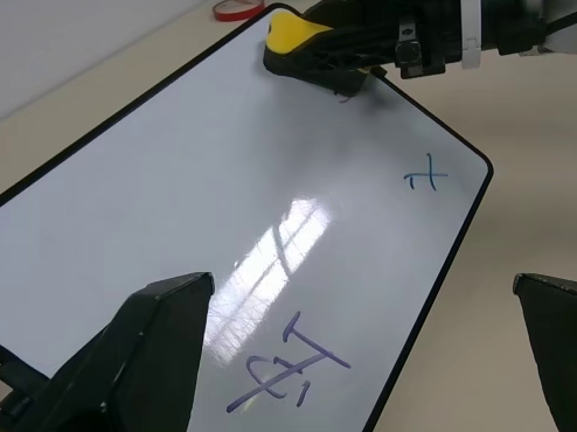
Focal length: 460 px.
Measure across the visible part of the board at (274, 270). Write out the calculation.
Actual size: about 20.4 cm
Edge pixels: (77, 143), (406, 355)
Apparent size = sqrt((406 - 77)^2 + (355 - 143)^2) = 391 px
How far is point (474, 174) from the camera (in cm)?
35.1
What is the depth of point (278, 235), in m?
0.253
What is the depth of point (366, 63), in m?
0.287
